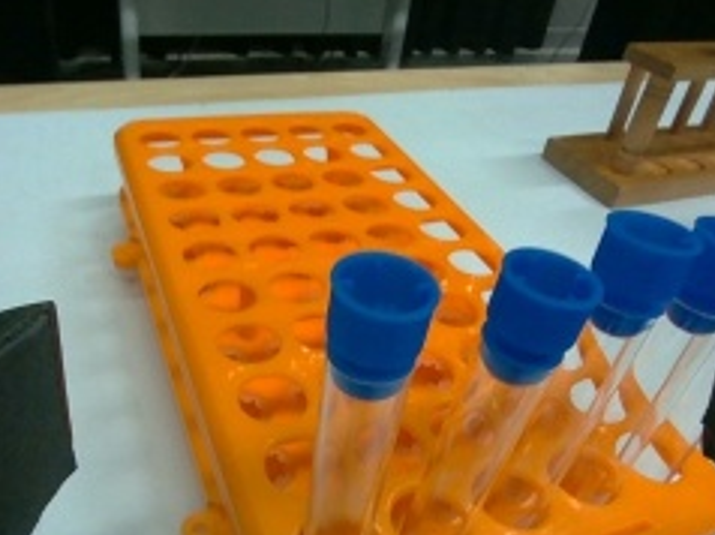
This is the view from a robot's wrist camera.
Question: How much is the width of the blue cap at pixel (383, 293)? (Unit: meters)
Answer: About 0.014 m

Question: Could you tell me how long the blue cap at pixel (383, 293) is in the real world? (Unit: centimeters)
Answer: About 2.2 cm

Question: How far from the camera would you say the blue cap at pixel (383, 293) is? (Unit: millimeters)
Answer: About 99 mm

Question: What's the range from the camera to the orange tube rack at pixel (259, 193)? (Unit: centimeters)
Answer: About 25.5 cm

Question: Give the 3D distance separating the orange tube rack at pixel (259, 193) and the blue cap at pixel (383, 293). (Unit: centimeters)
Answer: About 16.5 cm

